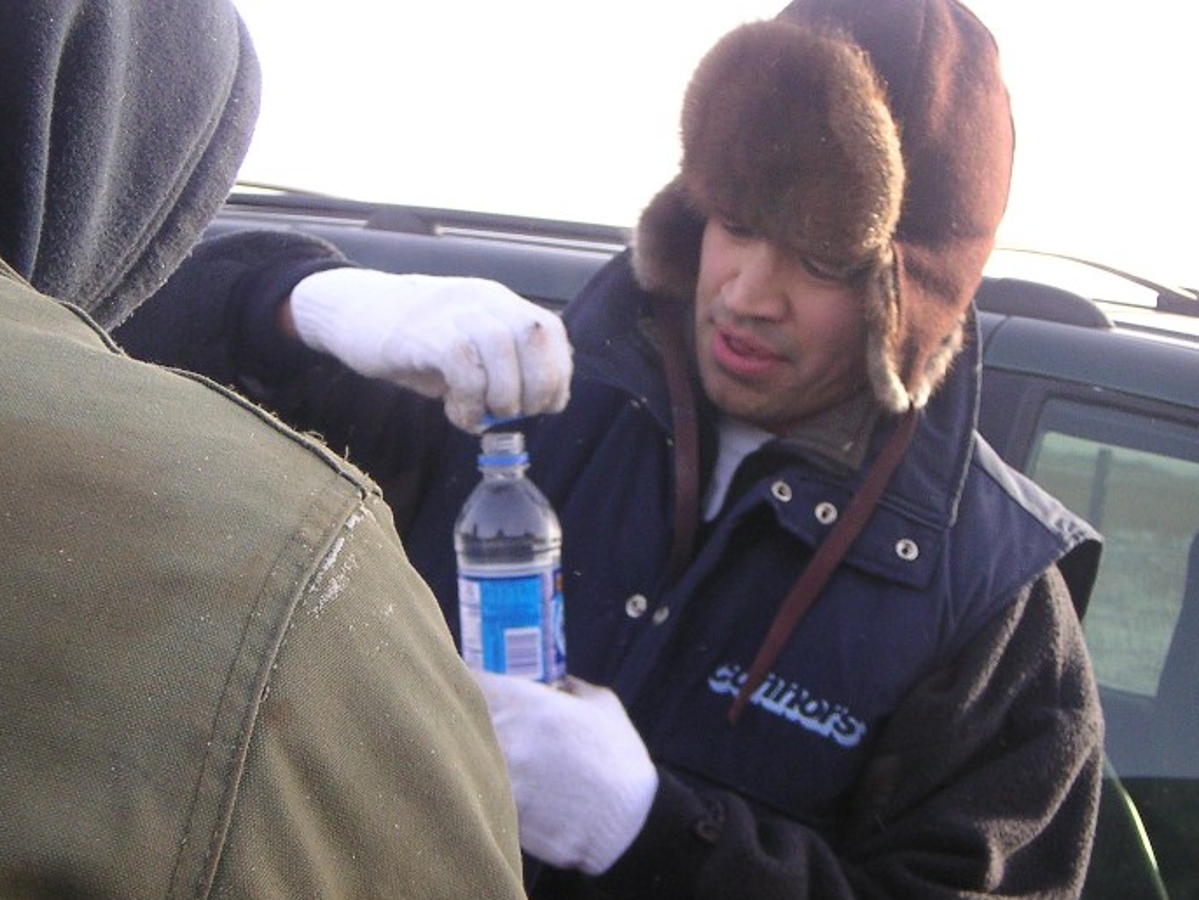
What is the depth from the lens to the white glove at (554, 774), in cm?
158.0
